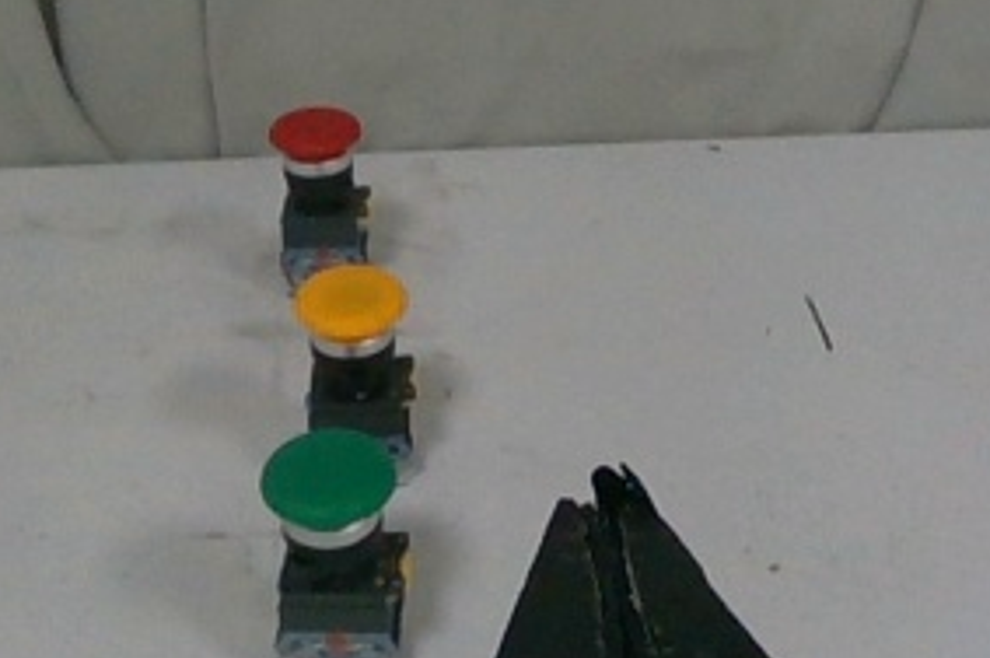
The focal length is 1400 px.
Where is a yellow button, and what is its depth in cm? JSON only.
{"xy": [348, 302], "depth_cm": 46.6}
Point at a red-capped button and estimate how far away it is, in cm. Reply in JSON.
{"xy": [316, 134], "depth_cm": 56.7}
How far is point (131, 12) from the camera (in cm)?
64.4
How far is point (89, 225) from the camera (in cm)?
65.2
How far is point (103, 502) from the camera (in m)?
0.492
